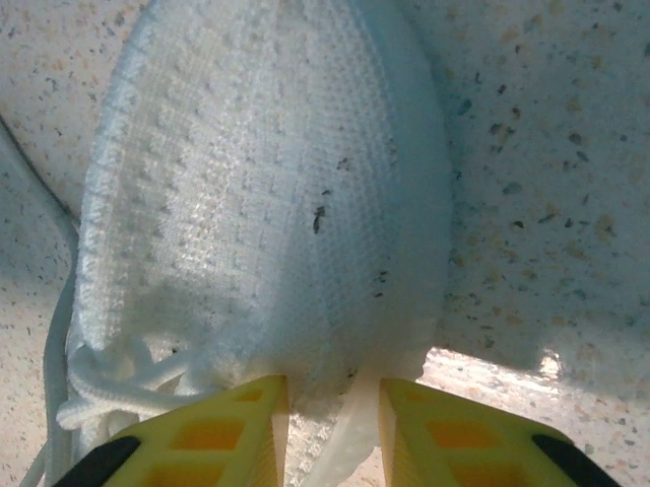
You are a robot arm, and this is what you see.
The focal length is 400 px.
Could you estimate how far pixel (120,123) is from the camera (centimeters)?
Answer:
about 7.9 cm
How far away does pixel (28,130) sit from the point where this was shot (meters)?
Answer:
about 0.141 m
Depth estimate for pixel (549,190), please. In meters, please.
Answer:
about 0.084 m
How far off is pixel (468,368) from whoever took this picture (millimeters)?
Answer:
about 104 mm
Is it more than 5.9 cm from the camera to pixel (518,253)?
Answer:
yes
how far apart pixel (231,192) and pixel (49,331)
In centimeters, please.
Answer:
about 14.4 cm
